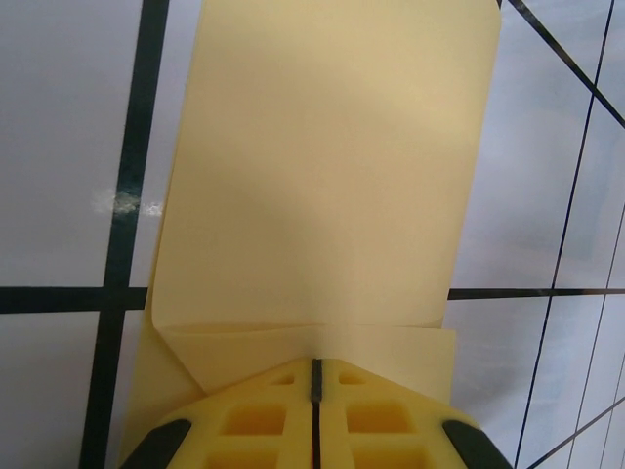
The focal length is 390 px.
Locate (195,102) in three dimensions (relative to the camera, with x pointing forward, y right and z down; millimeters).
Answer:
(67, -20, -24)

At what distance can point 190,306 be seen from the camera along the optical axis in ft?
0.238

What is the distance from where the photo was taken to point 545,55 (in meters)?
0.147

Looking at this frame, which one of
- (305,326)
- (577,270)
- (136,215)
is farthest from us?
(577,270)

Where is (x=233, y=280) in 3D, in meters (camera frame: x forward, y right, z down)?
(0.077, -0.015, 0.009)

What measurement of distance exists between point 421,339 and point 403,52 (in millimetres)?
83

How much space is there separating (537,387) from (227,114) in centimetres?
21.2

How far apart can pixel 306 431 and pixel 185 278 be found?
0.111 ft

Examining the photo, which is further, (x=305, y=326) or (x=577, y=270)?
(x=577, y=270)

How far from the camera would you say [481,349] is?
0.499ft

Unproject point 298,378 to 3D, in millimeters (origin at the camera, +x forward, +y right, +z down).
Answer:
(79, -3, 29)

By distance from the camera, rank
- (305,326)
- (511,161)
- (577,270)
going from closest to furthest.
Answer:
(305,326)
(511,161)
(577,270)

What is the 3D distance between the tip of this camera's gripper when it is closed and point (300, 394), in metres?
0.021

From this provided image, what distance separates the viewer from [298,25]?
78 mm

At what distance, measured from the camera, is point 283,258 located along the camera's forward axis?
84mm

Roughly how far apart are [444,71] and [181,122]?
0.079 metres

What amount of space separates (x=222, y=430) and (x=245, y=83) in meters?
0.062

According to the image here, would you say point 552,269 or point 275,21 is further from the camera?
point 552,269

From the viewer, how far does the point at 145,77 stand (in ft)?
0.202

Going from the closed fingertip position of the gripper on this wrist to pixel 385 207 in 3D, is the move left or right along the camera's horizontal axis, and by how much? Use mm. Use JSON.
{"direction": "right", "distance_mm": 18}

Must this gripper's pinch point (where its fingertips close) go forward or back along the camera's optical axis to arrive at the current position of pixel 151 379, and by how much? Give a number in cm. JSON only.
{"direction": "back", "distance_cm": 2.4}

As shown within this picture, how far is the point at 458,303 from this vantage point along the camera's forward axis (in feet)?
0.441

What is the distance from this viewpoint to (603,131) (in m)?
0.202

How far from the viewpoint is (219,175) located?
0.072m

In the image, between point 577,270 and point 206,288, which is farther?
point 577,270

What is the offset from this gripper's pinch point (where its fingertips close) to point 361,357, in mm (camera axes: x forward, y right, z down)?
(11, 12, -2)

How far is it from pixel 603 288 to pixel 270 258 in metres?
0.260
